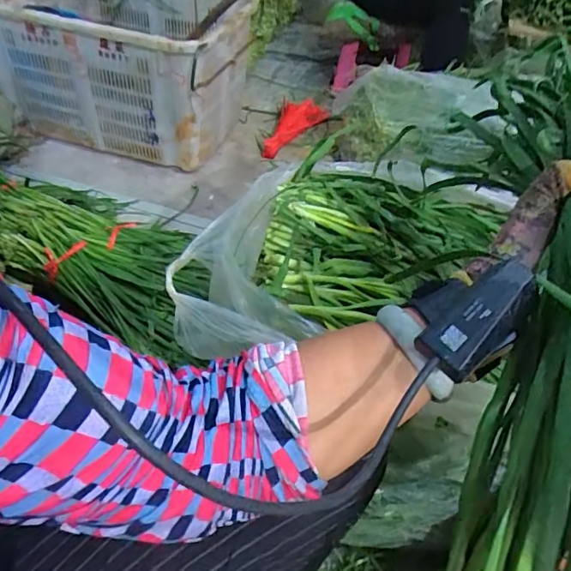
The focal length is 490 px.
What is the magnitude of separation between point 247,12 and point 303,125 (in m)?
0.382

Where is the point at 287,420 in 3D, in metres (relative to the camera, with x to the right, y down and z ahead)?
(0.001, 0.075, 0.271)

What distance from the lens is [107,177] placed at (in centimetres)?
133.4

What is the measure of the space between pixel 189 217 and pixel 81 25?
0.520m

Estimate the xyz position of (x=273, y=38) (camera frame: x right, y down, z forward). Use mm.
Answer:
(-43, -924, 1816)

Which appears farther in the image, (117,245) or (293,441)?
(117,245)

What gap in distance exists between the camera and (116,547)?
0.319 m

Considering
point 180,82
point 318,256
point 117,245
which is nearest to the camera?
point 318,256

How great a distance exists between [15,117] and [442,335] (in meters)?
1.652

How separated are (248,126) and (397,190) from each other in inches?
39.18

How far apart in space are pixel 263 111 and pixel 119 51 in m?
0.516

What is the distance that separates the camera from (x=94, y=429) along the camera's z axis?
0.217 metres

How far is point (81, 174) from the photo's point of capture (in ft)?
4.426

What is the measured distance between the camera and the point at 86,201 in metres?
1.170

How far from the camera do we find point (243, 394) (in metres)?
0.282

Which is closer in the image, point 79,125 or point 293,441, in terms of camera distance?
point 293,441

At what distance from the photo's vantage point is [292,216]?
1.716ft

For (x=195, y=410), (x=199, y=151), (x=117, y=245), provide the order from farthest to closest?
(x=199, y=151), (x=117, y=245), (x=195, y=410)

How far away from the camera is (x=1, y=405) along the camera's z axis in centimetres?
18.8

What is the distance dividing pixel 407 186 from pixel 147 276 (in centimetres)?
45.7

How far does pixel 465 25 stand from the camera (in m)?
1.310

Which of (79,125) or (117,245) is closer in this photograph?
(117,245)

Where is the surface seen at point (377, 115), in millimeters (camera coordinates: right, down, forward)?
(230, -424, 1211)
